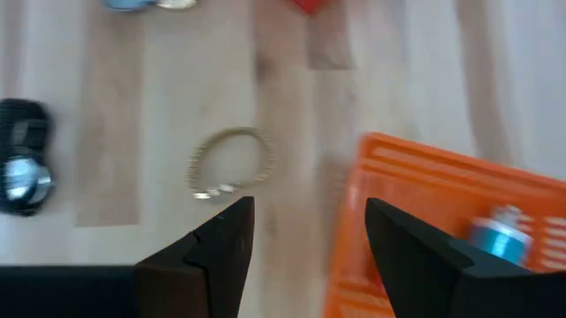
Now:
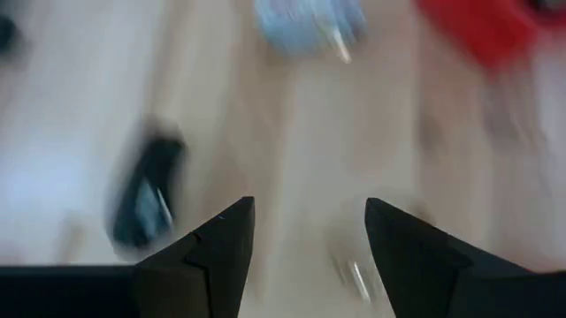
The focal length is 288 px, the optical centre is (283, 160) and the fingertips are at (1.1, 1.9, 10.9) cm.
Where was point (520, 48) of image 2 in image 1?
out of view
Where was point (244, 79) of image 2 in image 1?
[97, 46]
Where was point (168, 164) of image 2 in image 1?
[40, 132]
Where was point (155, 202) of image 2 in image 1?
[29, 170]
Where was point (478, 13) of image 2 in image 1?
out of view
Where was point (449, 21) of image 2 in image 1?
out of view
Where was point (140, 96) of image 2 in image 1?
out of view
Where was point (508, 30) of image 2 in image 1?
out of view
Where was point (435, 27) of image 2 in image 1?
out of view
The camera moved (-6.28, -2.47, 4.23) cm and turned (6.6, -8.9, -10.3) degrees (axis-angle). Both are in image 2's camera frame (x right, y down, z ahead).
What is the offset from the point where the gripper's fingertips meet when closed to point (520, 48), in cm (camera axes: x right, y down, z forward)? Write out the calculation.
Match in image 1: out of view, so can't triangulate
Depth by eye ≈ 17.4 cm
Right of the camera ≈ 14.5 cm
Down from the camera ≈ -6.9 cm
From the fingertips = (right, down, depth) − fingertips = (14.5, -6.9, 17.4) − (1.1, 1.9, 10.9) = (13.4, -8.8, 6.5) cm
Between the fingers? no
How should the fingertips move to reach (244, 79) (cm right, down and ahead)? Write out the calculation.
Match in image 1: (97, 46)
Lens distortion: small
With the camera's turn undone = (97, 46) rotated by (-6.6, 8.9, 10.3) degrees = (178, 66)
Shift in x = 178 − 244 = -66 px
Pixels from centre = 178 − 283 = -105 px
Depth = (focal length × move right − pixels from centre × move ahead) ÷ shift = (288 × (-6.28) − (-105) × 4.23) ÷ (-66) = (-1808.64 − (-444.15)) ÷ (-66) = -1364.49 ÷ (-66) = 20.7 cm
Right of the camera = (x − centre x) × depth ÷ focal length = (244 − 283) × 20.7 ÷ 288 = -2.8 cm
Down from the camera = (y − centre y) × depth ÷ focal length = (79 − 160) × 20.7 ÷ 288 = -5.8 cm
From the fingertips = (right, down, depth) − fingertips = (-2.8, -5.8, 20.7) − (1.1, 1.9, 10.9) = (-3.9, -7.7, 9.8) cm
Between the fingers? no
